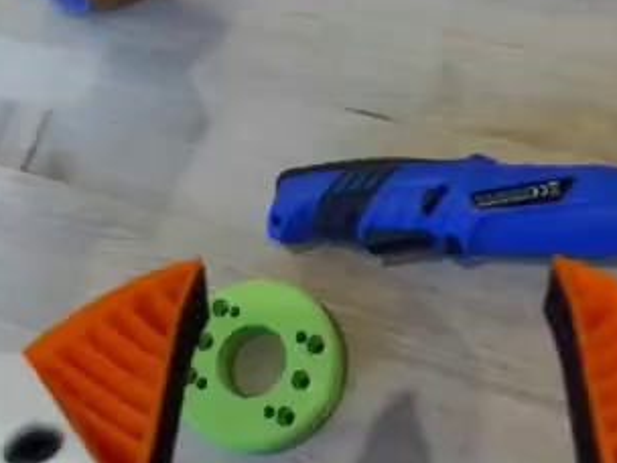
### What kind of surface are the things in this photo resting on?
They are resting on a pale, wood-like surface.

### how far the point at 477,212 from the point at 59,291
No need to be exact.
25 centimetres.

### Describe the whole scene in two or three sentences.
A blue and black handheld tool lies near a green ring with small holes in its face, both on a pale, wood-like surface. Two orange ridged gripper fingers with dark edges reach in from the lower left and lower right. Part of a blurry blue and brown object shows at the top left.

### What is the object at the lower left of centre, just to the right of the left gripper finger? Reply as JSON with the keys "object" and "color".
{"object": "ring with small holes in its face", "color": "green"}

